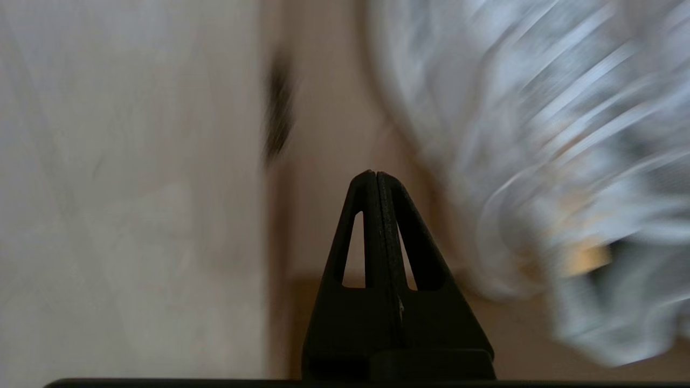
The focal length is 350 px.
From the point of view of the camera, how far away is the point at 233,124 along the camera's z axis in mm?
228

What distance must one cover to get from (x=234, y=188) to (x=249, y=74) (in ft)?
0.26

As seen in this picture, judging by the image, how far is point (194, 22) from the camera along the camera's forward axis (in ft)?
0.65

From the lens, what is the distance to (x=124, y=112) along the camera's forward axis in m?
0.21

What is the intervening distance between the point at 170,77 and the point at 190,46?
23 mm

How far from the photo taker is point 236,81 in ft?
0.71

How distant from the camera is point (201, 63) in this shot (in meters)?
0.21

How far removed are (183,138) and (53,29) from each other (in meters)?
0.09

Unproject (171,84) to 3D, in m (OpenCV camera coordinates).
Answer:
(-0.104, -0.070, 0.211)

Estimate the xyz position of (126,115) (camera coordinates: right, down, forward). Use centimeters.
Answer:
(-13.6, -5.3, 21.6)

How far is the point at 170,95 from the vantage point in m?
0.21

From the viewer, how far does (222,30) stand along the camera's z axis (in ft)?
0.67

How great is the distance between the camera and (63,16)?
0.19m

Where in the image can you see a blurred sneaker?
[539,162]
